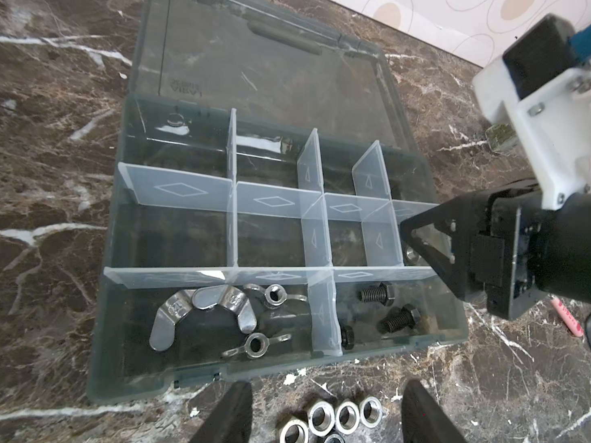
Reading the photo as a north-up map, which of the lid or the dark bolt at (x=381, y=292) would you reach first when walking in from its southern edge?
The dark bolt.
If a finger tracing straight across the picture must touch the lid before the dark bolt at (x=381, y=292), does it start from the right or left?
Left.
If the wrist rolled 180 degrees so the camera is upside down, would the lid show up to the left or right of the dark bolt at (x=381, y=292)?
Right.
